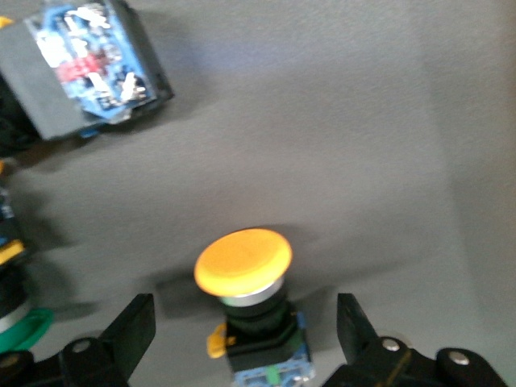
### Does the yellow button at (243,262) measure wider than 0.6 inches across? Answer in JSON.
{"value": true}

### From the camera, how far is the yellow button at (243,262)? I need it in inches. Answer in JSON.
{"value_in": 5}

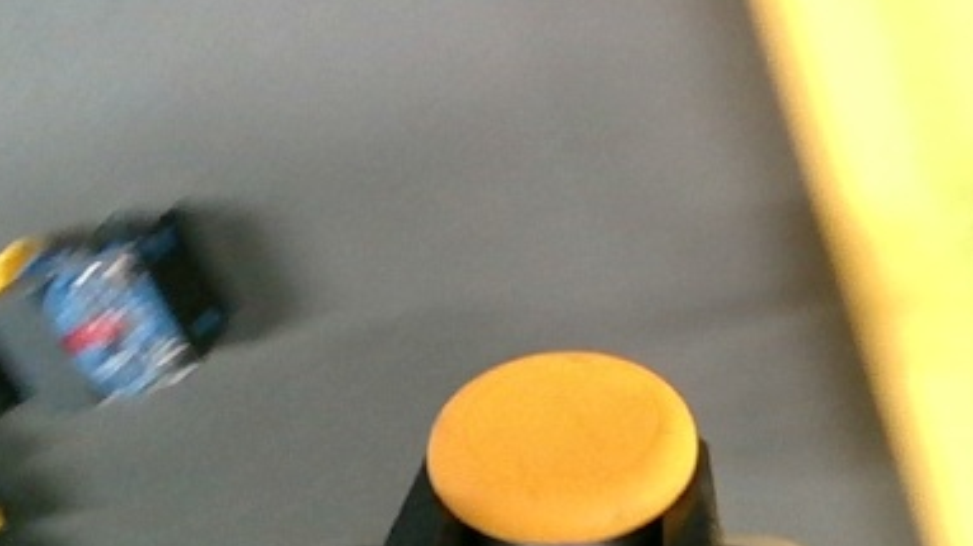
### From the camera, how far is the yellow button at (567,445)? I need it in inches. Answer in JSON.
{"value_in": 5}

